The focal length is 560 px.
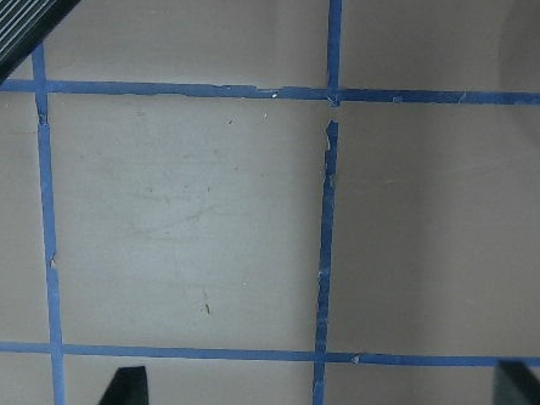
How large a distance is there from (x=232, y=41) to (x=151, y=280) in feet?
0.711

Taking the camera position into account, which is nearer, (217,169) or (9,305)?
(217,169)

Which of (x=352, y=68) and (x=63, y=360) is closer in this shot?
(x=352, y=68)

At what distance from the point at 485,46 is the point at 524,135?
0.081 meters

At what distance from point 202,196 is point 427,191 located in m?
0.190

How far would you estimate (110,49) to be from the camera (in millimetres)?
444

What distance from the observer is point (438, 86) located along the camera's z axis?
0.450 m

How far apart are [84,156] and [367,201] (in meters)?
0.240

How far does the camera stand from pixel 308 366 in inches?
20.46

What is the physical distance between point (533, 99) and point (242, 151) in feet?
0.787

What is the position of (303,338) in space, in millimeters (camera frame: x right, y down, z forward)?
(30, 122, 512)

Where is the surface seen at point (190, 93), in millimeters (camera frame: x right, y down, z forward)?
(-65, -89, 454)

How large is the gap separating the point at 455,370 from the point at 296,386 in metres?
0.145

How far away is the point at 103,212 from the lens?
1.582ft

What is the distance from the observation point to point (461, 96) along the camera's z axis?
17.81 inches

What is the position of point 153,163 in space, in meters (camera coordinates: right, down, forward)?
(-0.097, -0.033, 0.470)

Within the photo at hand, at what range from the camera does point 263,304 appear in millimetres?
504

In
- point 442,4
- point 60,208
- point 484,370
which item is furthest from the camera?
point 484,370

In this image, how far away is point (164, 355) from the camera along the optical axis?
0.519 meters

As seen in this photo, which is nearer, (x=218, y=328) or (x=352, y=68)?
(x=352, y=68)

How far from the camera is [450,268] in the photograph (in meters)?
0.493

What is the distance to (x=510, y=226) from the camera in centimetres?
48.2

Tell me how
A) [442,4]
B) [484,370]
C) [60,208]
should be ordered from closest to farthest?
1. [442,4]
2. [60,208]
3. [484,370]
